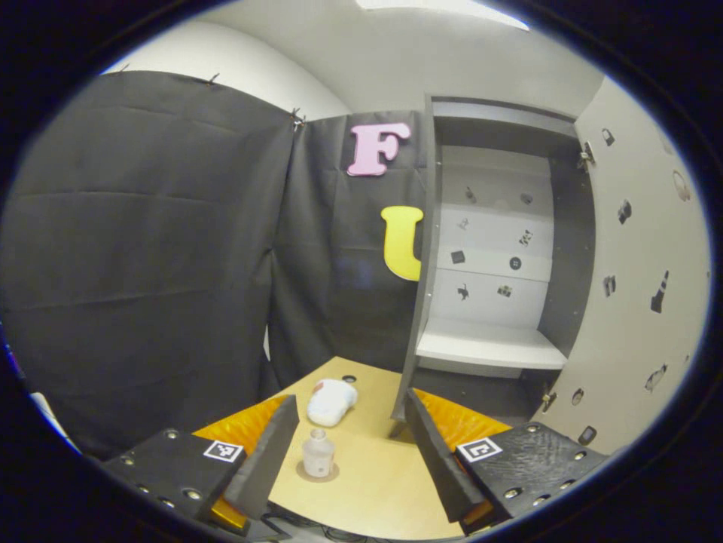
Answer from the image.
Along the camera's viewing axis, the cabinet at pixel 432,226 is 500 millimetres out.
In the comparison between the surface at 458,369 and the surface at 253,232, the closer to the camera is the surface at 458,369.
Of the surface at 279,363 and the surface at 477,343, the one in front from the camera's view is the surface at 477,343.
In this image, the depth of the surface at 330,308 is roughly 1246 millimetres.
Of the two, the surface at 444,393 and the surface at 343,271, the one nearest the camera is the surface at 444,393.
